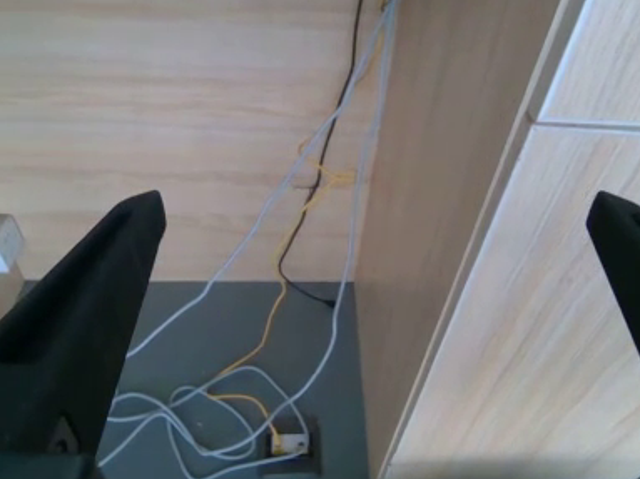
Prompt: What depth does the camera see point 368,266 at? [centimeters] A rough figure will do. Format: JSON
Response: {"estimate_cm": 106}

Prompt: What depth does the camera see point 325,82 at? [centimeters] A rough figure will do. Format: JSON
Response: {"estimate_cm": 91}

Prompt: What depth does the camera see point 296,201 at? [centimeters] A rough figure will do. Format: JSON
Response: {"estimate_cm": 109}

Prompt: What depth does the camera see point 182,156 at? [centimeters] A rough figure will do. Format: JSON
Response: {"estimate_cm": 102}

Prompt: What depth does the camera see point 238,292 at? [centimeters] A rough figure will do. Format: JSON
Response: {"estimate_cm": 124}

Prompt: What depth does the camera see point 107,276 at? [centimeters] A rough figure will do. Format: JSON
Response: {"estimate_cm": 10}

